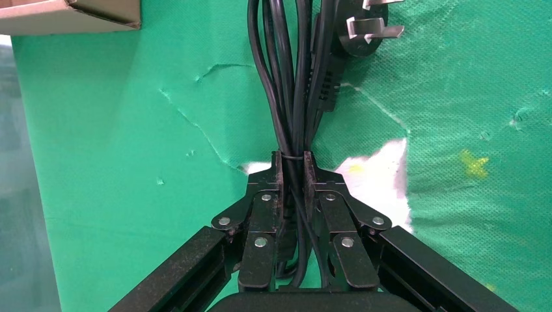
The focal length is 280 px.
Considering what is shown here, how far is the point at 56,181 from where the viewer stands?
1.152 ft
